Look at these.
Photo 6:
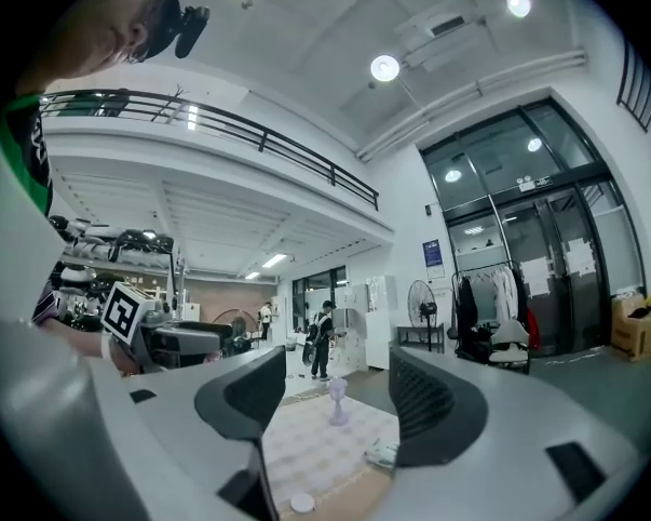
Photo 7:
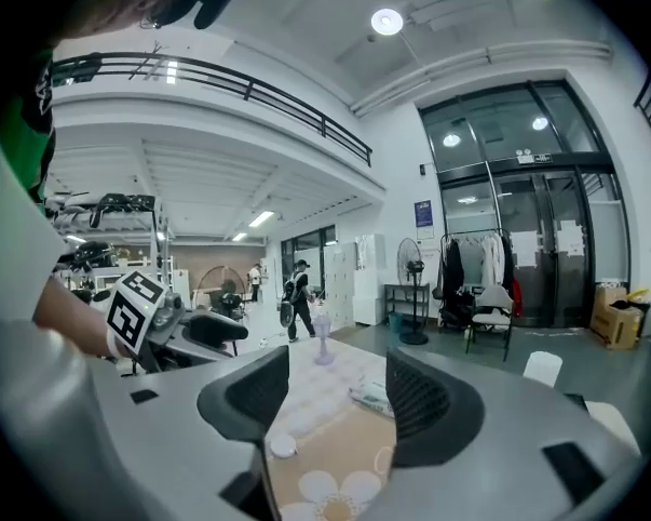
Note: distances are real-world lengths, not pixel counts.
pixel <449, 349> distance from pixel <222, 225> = 6.2 m
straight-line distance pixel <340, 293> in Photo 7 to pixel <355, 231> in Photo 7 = 1.4 m
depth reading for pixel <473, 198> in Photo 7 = 2.2 m
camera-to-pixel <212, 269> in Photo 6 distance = 5.7 m
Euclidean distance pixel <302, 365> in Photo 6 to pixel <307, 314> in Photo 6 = 1.9 m
